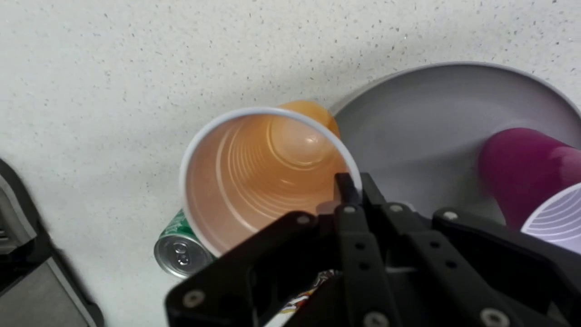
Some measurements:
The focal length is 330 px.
Q1. Straight-line distance, the can near column 181, row 250 to the point at column 158, row 271 in centimeters?
A1. 21.6 centimeters

Q2. Straight-line distance, the point at column 85, row 296 to the point at column 449, row 179 in centimeters?
A2. 54.7 centimeters

Q3. Straight-line distance, the point at column 115, row 153 to the point at column 441, row 110 in centimeters?
A3. 34.4 centimeters

Q4. Straight-line distance, the point at column 77, row 146 to the point at column 158, row 155 in centimeters?
A4. 9.8 centimeters

Q5. Compared with the can near column 181, row 250, is the point at column 85, row 296 farther from the camera?
A5. Yes

